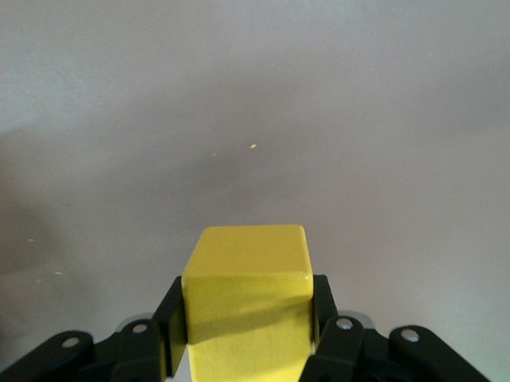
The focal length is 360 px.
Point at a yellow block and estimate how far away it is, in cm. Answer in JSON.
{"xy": [245, 289], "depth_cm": 13.1}
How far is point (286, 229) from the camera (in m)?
0.172
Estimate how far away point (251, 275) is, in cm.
13.1
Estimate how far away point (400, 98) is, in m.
0.368
